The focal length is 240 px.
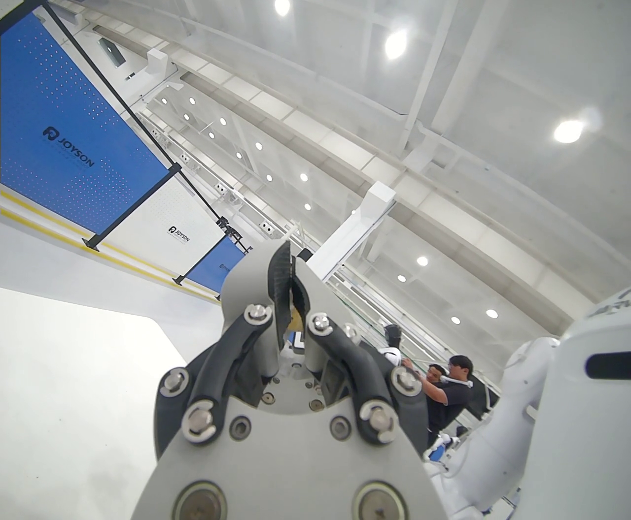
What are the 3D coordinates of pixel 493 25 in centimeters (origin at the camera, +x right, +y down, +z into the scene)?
(260.0, -317.4, 274.9)

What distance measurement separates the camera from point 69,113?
139.1 centimetres

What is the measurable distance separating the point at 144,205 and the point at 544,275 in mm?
6901

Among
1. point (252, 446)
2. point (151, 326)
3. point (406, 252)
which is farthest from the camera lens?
point (406, 252)

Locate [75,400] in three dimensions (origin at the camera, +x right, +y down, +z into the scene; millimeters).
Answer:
(-320, 197, 310)

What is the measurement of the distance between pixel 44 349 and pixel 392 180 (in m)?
5.942

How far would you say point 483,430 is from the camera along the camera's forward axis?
0.417 metres

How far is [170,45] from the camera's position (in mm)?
6740

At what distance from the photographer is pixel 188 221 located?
9.244 ft

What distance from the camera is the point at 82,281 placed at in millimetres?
1595

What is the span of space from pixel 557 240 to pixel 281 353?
6527 millimetres

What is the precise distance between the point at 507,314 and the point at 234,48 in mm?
9702

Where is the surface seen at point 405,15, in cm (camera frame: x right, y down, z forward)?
(167.9, -387.7, 337.1)

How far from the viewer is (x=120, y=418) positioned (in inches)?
14.04

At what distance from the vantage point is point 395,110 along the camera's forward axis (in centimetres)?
474.3

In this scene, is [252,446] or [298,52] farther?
[298,52]

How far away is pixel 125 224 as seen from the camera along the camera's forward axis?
2.236m

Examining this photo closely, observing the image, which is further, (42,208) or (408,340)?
(408,340)

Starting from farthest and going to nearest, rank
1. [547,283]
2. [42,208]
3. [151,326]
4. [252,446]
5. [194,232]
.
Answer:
[547,283], [194,232], [42,208], [151,326], [252,446]

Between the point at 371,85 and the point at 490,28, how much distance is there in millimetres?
2270

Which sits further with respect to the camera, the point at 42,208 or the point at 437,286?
the point at 437,286

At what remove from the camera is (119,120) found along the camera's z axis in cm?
167.1

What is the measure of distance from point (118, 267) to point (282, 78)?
6428mm
